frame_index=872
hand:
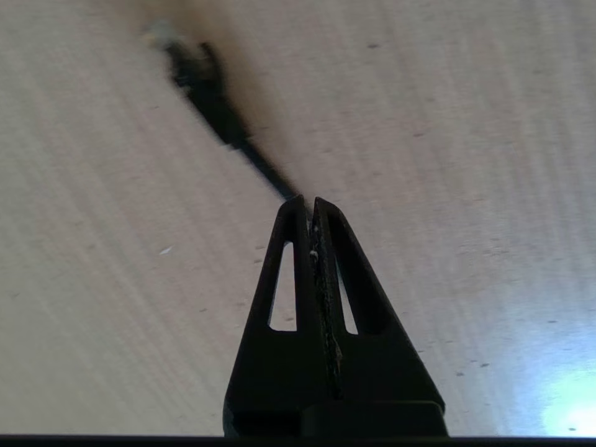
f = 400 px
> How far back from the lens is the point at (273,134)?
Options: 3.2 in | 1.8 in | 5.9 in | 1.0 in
5.9 in
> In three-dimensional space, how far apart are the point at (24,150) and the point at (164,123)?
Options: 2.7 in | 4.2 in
2.7 in
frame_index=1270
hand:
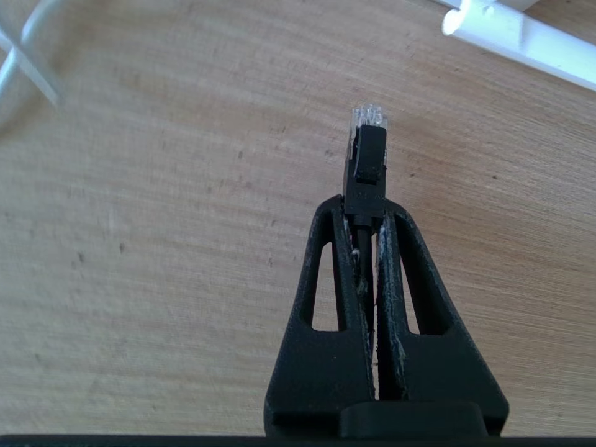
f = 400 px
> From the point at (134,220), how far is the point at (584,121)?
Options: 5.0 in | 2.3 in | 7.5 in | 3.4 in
7.5 in
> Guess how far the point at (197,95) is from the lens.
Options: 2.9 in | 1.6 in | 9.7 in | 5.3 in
5.3 in
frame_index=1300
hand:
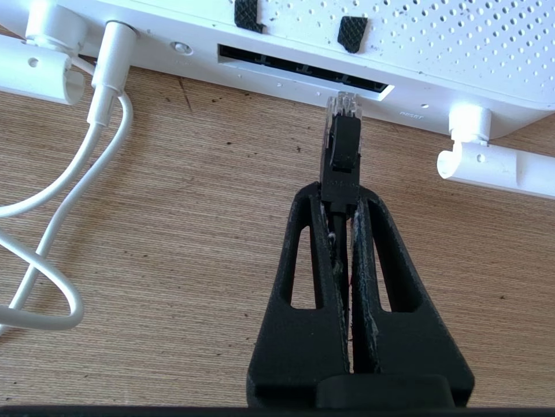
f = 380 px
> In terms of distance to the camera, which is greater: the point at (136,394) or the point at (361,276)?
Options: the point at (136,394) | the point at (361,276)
the point at (136,394)
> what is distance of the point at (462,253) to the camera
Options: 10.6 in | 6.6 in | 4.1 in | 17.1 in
6.6 in
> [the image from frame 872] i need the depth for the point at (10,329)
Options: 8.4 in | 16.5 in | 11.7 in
8.4 in
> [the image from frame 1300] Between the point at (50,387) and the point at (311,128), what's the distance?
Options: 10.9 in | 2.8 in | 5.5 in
5.5 in
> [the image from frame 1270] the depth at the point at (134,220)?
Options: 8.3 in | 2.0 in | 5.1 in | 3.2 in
5.1 in
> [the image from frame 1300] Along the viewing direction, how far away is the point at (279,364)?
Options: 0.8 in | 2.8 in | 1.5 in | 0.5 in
2.8 in
